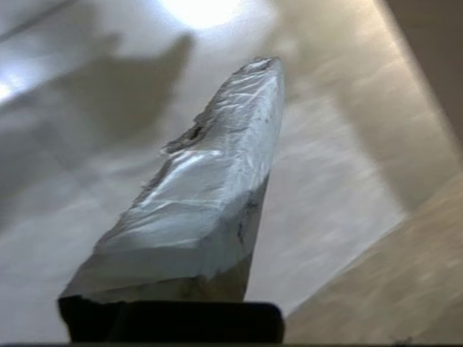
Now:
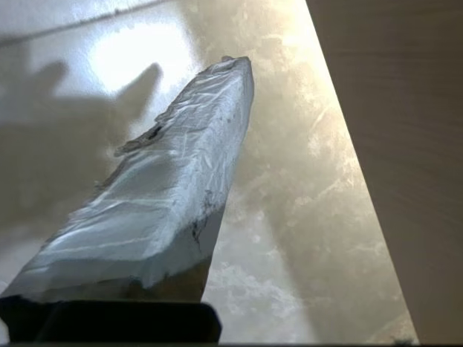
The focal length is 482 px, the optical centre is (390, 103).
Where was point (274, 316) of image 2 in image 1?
[355, 178]
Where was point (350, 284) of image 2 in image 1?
[415, 147]
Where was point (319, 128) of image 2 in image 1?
[364, 17]
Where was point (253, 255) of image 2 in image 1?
[328, 131]
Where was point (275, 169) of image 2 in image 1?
[333, 58]
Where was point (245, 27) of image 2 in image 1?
out of view
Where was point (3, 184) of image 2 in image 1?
[128, 96]
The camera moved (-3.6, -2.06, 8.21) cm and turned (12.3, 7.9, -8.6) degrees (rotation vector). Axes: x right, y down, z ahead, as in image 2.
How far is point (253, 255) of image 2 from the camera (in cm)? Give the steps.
In image 1: (328, 131)
Lens distortion: small
Without the rotation = (328, 131) rotated by (-12.3, -7.9, 8.6) degrees = (243, 224)
Shift in y = 224 - 255 = -31 px
Pixels from centre = 224 - 103 = 121 px
Depth = (focal length * move down - pixels from centre * move ahead) / shift = (482 * (-2.06) - 121 * 8.21) / (-31) = (-992.92 - 993.41) / (-31) = -1986.33 / (-31) = 64.1 cm
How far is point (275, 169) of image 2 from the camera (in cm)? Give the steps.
In image 1: (333, 58)
Lens distortion: small
Without the rotation = (333, 58) rotated by (-12.3, -7.9, 8.6) degrees = (264, 148)
Shift in y = 148 - 169 = -21 px
Pixels from centre = 148 - 103 = 45 px
Depth = (focal length * move down - pixels from centre * move ahead) / shift = (482 * (-2.06) - 45 * 8.21) / (-21) = (-992.92 - 369.45) / (-21) = -1362.37 / (-21) = 64.9 cm
